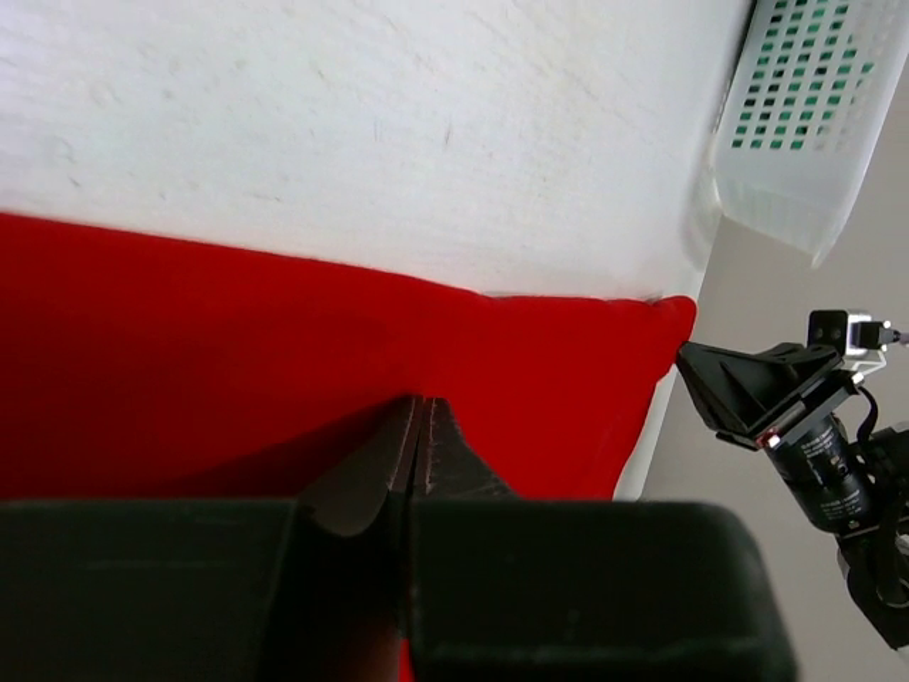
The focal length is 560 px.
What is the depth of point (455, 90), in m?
0.135
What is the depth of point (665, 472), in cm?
77.0
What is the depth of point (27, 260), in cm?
6.9
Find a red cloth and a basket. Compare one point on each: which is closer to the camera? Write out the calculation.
Red cloth: at (165, 361), depth ~ 8.9 cm
Basket: at (818, 70), depth ~ 38.7 cm
Comparison: 8.9 < 38.7
Closer to the camera: red cloth
